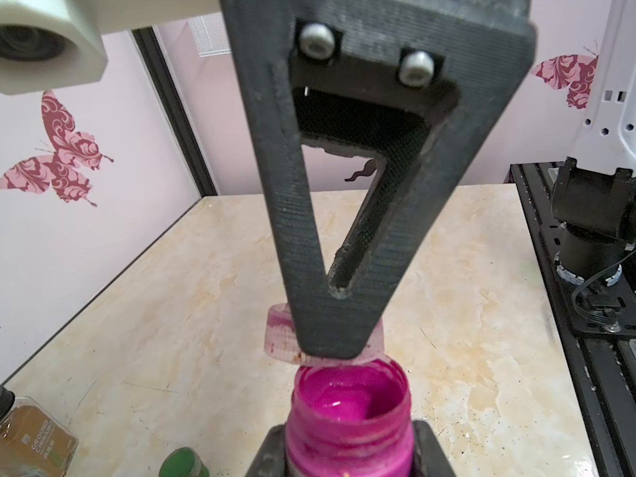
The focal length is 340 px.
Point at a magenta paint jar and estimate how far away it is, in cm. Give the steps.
Position in the image: (347, 431)
Endpoints: (288, 459), (412, 455)
Apparent size = √((412 − 288)² + (459 − 455)²) = 124 px
Real size ≈ 2.8 cm
Distance from the camera = focal length × real size ÷ apparent size = 340 × 2.8 ÷ 124 = 7.7 cm
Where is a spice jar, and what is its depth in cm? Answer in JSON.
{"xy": [5, 431], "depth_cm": 30.9}
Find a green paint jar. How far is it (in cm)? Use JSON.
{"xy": [182, 475], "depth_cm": 30.0}
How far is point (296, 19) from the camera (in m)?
0.063
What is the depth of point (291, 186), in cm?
7.2
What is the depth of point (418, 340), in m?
0.411
